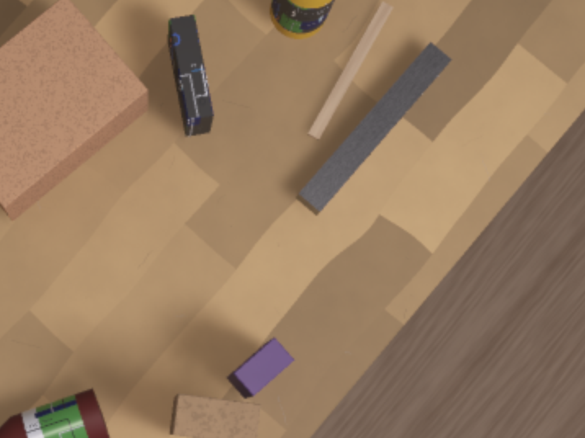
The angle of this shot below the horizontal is 78 degrees.
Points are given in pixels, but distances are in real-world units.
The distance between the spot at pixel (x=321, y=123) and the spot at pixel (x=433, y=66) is 10.3 cm.
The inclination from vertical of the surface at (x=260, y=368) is 90 degrees.
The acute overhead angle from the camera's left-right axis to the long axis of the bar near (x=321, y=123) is 61 degrees.
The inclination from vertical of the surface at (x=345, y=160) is 90 degrees.
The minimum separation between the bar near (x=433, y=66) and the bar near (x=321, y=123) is 1.7 cm.
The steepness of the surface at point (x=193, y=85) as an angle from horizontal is 0 degrees.
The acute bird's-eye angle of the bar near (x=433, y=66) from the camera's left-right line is 50 degrees.
